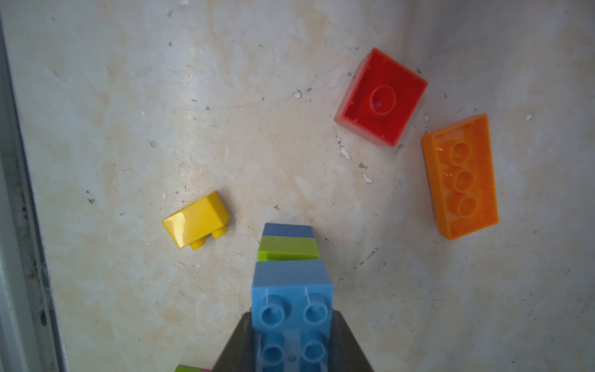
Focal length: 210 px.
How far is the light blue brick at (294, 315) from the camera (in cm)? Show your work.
Actual size ~ 3.1 cm
Edges: (252, 315), (331, 315)
Size in pixels = 331 - 252 = 79 px
Depth = focal length * actual size / size in pixels = 210 * 3.1 / 79 = 8.2 cm
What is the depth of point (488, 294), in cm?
15.7
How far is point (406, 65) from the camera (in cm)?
12.1
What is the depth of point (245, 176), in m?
0.133
